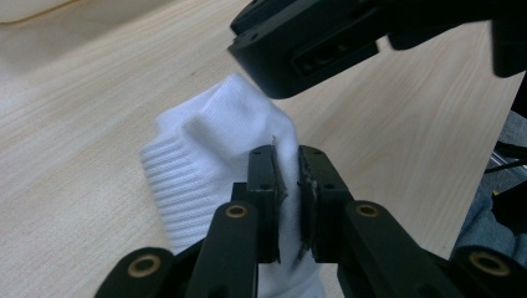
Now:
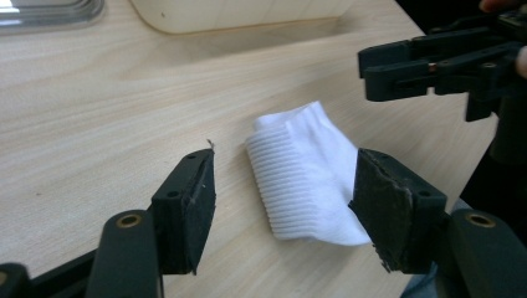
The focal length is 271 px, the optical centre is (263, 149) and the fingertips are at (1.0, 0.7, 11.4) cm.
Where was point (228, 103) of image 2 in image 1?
[121, 106]
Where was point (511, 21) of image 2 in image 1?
out of view
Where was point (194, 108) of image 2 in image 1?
[65, 131]
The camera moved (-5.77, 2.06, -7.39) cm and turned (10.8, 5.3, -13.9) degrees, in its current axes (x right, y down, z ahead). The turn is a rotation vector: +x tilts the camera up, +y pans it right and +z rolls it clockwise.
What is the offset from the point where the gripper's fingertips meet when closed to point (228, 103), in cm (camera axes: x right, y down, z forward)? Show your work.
In image 1: (121, 106)
Lens distortion: small
With the camera's turn undone = (121, 106) rotated by (-10.8, -5.3, 13.9) degrees = (101, 119)
Disparity in x = 101 - 228 = -127 px
Pixels from centre = 101 - 263 = -162 px
Depth = (focal length * move right - pixels from centre * move ahead) / disparity = (271 * (-5.77) - (-162) * (-7.39)) / (-127) = (-1563.67 - 1197.18) / (-127) = -2760.85 / (-127) = 21.7 cm
Right of the camera = (x - centre x) * depth / focal length = (228 - 263) * 21.7 / 271 = -2.8 cm
Down from the camera = (y - centre y) * depth / focal length = (103 - 149) * 21.7 / 271 = -3.7 cm
Offset = (right, down, depth) - fingertips = (-2.8, -3.7, 21.7) - (1.0, 0.7, 11.4) = (-3.8, -4.4, 10.3) cm
If I closed now, would that point be between the fingertips? no
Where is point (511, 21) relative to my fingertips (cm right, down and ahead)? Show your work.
In image 1: out of view, so can't triangulate
Depth ≈ 17.6 cm
Right of the camera = (x - centre x) * depth / focal length = (511 - 263) * 17.6 / 271 = 16.1 cm
Down from the camera = (y - centre y) * depth / focal length = (21 - 149) * 17.6 / 271 = -8.3 cm
Offset = (right, down, depth) - fingertips = (16.1, -8.3, 17.6) - (1.0, 0.7, 11.4) = (15.1, -9.0, 6.2) cm
If I closed now, would that point be between the fingertips? no
